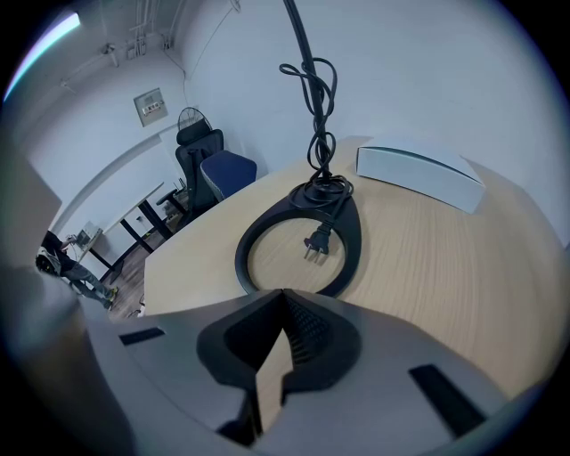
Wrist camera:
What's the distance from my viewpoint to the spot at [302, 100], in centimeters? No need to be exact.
67 centimeters.

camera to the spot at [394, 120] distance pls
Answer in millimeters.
436 millimeters.

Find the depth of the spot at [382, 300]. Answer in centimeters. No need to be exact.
9 centimeters.

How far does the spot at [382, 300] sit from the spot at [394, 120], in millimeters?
786 millimeters.

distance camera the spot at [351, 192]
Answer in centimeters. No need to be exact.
18 centimeters.

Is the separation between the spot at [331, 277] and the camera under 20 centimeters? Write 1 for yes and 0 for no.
1

